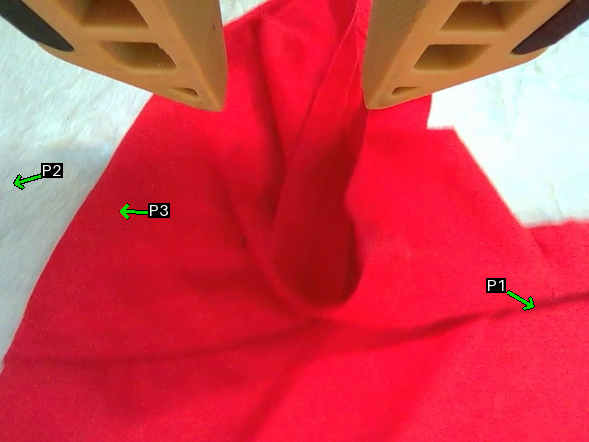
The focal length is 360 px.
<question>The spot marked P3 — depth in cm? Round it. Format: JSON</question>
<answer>{"value_cm": 13}</answer>
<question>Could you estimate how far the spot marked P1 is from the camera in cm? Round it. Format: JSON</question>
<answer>{"value_cm": 15}</answer>
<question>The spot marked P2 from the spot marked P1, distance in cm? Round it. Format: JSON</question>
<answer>{"value_cm": 20}</answer>
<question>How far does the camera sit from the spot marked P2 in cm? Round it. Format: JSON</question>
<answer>{"value_cm": 12}</answer>
